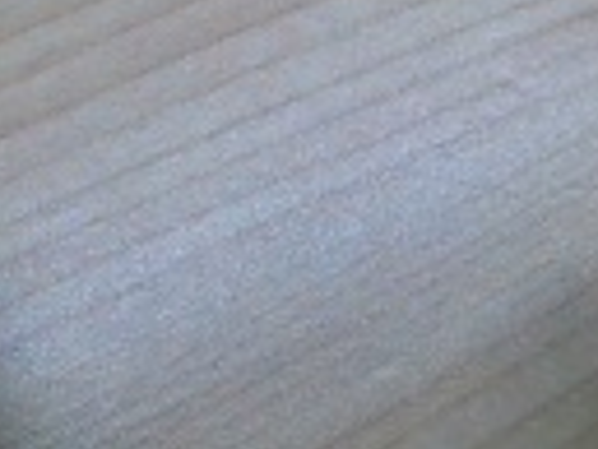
Operator: distance from camera to the surface at (387, 326)? Answer in a sentence.
Robot: From where the picture was taken, the surface at (387, 326) is about 109 mm away.
Operator: I'm trying to figure out if the surface at (11, 418) or the surface at (387, 43) is closer to the camera. Which? Answer in a sentence.
Robot: Of the surface at (11, 418) and the surface at (387, 43), the shallower in depth is the surface at (11, 418).
Operator: What distance separates the surface at (271, 104) from the camera? Answer in a sentence.
Robot: The surface at (271, 104) has a depth from the camera of 120 mm.
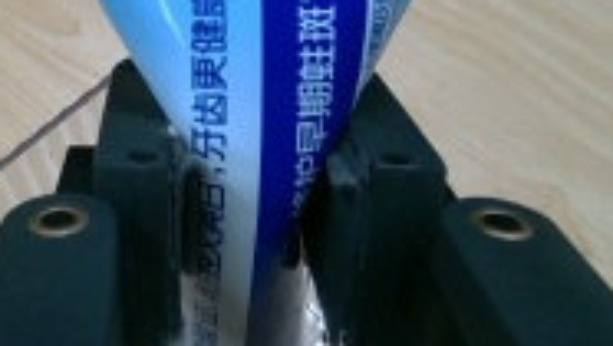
Operator: distance from camera to the surface at (413, 258)? Answer in a sentence.
Robot: From where the picture was taken, the surface at (413, 258) is about 84 mm away.
Operator: I'm trying to figure out if the surface at (502, 163) or the surface at (179, 229) is closer to the camera. Which? Answer in a sentence.
Robot: Of the surface at (502, 163) and the surface at (179, 229), the shallower in depth is the surface at (179, 229).
Operator: What distance separates the surface at (397, 317) from the camera? Answer in a sentence.
Robot: The surface at (397, 317) has a depth from the camera of 87 mm.
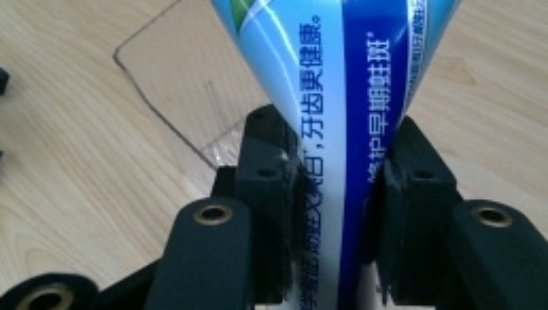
Operator: distance from camera to the surface at (464, 147)? Answer in a sentence.
Robot: From where the picture was taken, the surface at (464, 147) is about 296 mm away.
Operator: I'm trying to figure out if the surface at (92, 113) or the surface at (236, 264) is closer to the camera. Which? Answer in a sentence.
Robot: Of the surface at (92, 113) and the surface at (236, 264), the shallower in depth is the surface at (236, 264).
Operator: What distance separates the surface at (105, 132) from the camera? Answer in a sentence.
Robot: The surface at (105, 132) has a depth from the camera of 335 mm.
